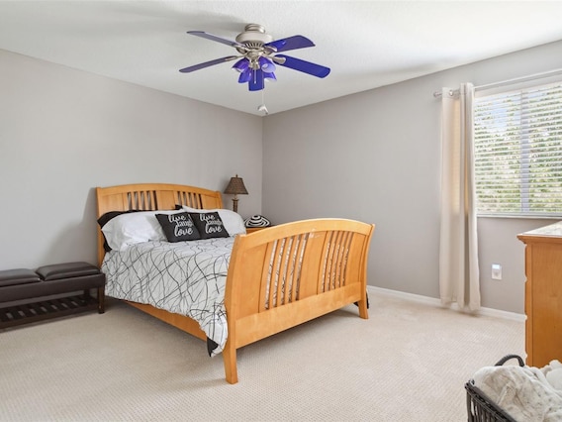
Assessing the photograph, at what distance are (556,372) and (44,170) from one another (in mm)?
4005

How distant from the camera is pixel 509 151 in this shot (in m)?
3.08

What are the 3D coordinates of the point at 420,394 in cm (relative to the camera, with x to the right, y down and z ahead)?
(75, 99, 186)

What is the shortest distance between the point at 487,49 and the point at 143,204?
3.77 m

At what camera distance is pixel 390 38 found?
9.09ft

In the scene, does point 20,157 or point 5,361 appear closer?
point 5,361

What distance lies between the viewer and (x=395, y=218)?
3.86 m

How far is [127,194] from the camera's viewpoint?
3.93 m

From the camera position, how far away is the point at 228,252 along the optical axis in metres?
2.68

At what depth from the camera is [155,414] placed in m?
1.73

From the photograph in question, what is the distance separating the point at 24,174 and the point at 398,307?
3745mm

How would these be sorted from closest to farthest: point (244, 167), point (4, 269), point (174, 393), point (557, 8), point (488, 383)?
point (488, 383), point (174, 393), point (557, 8), point (4, 269), point (244, 167)

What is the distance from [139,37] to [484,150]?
3174mm

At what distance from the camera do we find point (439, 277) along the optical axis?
3.41 meters

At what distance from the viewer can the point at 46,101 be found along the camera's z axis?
3.44 meters

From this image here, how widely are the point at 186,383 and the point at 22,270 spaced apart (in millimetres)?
1996

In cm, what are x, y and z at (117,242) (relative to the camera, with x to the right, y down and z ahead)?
(-155, 30, 337)

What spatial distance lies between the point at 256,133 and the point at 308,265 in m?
3.22

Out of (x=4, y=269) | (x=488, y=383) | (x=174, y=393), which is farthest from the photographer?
(x=4, y=269)

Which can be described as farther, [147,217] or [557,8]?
[147,217]

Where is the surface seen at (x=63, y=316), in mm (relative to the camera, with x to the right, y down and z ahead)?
(-1925, 937, 3184)

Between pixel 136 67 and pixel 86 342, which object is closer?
pixel 86 342

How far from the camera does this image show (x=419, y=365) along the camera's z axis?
220 cm
